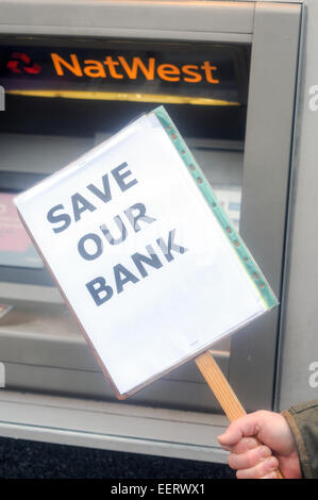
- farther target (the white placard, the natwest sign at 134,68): natwest sign
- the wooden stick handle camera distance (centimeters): 103.7
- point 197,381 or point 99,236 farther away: point 197,381
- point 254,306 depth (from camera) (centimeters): 108.5
